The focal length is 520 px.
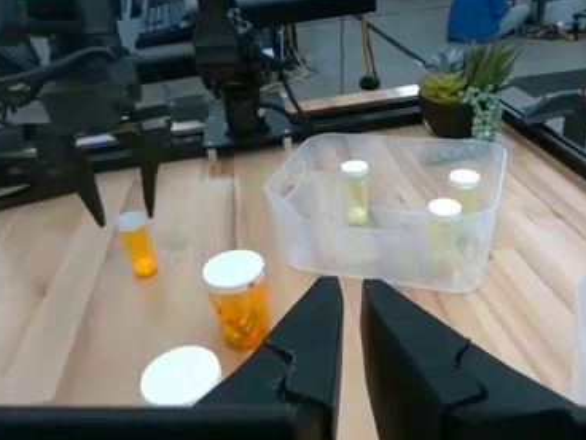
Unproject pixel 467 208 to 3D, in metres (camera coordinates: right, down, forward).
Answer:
(0.159, -0.011, 0.466)

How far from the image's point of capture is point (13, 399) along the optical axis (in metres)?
0.377

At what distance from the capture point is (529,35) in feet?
14.211

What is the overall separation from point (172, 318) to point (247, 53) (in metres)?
0.383

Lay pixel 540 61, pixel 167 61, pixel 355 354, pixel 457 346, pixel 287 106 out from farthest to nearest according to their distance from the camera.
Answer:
pixel 540 61 > pixel 167 61 > pixel 287 106 > pixel 355 354 > pixel 457 346

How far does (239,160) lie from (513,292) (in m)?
0.409

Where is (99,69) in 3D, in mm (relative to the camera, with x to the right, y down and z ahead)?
(-140, -109, 375)

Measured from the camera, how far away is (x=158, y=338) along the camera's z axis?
1.368 ft

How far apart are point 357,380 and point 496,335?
109 mm

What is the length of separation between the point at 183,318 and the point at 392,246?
0.183m

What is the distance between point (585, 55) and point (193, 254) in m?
4.150

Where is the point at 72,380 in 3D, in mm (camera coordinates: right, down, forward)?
(-163, 119, 388)

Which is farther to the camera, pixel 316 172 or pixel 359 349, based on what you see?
pixel 316 172

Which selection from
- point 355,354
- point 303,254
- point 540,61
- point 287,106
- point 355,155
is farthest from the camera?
point 540,61

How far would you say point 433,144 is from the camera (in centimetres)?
52.6

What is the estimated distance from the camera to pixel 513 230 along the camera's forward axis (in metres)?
0.489

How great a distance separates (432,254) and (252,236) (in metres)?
0.195

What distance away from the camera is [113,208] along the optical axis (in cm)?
62.3

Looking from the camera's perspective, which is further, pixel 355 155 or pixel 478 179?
pixel 355 155

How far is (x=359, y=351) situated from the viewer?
37.9 centimetres

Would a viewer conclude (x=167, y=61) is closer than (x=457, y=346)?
No

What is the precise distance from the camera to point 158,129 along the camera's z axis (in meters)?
0.430

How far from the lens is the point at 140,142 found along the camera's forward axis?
1.425 feet
